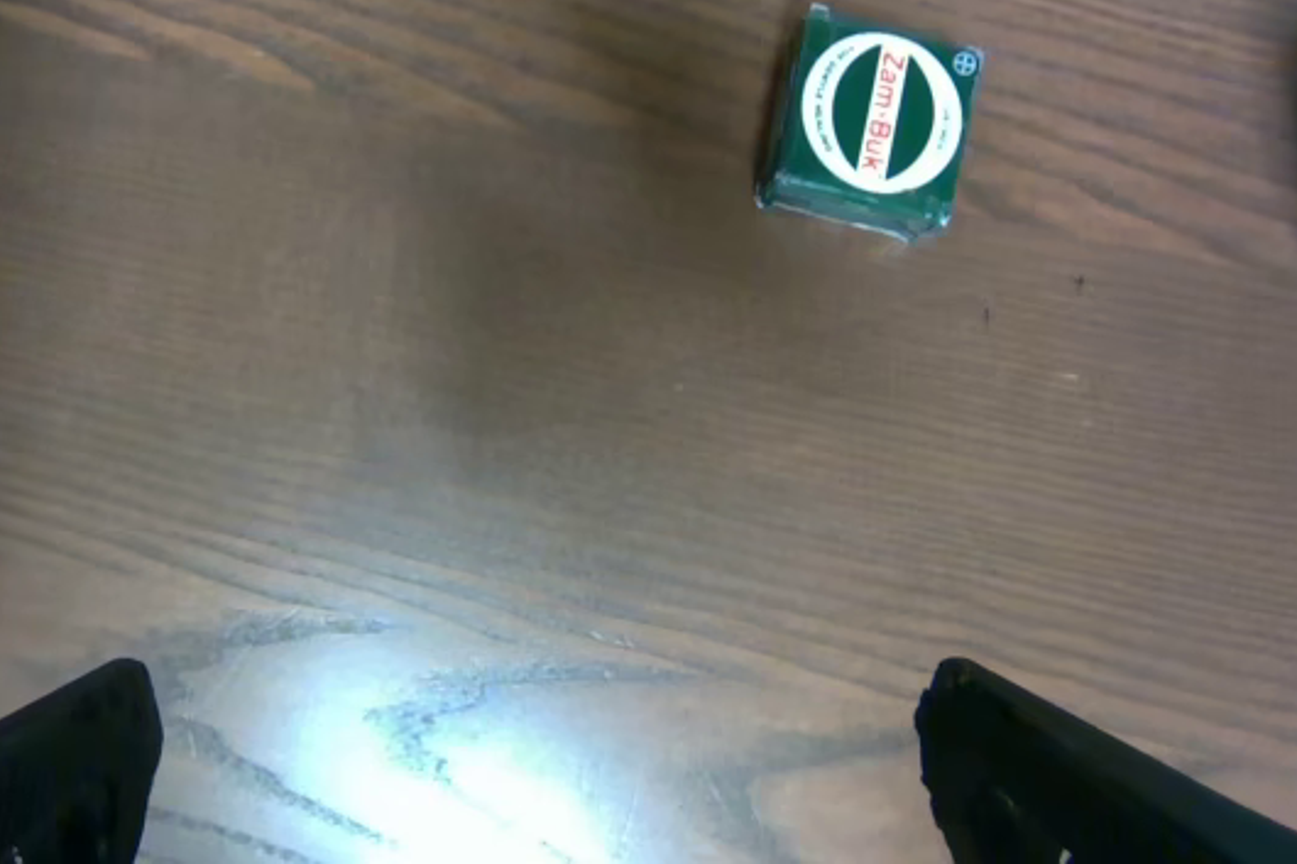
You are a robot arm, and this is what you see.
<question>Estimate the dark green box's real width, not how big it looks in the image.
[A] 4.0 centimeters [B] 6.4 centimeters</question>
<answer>B</answer>
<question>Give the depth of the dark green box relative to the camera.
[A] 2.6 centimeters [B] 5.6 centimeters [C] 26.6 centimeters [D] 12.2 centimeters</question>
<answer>C</answer>
